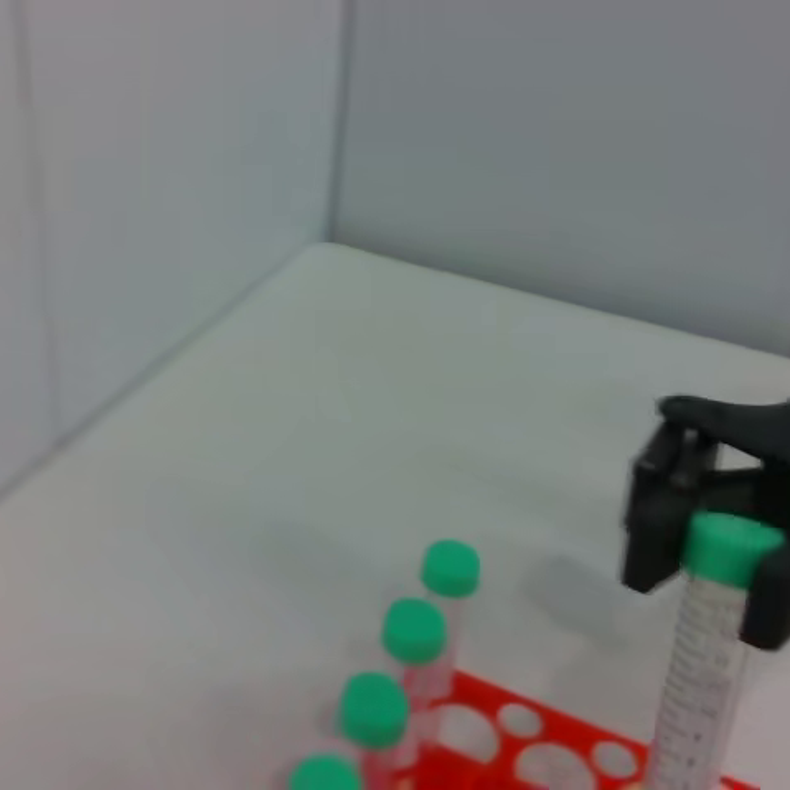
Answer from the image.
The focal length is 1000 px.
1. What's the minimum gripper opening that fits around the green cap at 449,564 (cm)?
2.0 centimetres
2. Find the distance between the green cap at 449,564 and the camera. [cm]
36.2 centimetres
